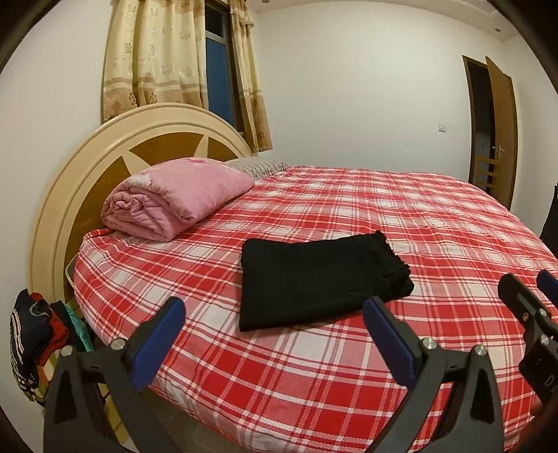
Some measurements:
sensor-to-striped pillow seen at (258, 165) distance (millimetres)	1276
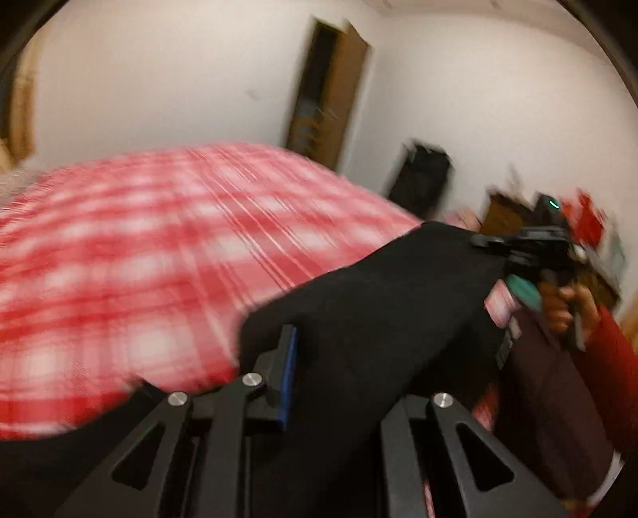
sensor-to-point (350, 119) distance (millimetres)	2549
